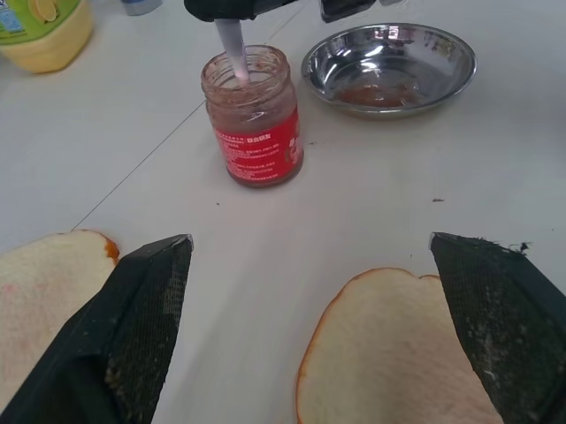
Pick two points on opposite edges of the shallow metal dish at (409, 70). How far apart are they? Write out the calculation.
Actual size ≈ 13.8 cm
Edges: (302, 70), (475, 70)
Size in pixels = 475 - 302 = 173 px
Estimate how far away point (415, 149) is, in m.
0.251
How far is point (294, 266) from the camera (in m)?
0.204
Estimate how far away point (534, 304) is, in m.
0.062
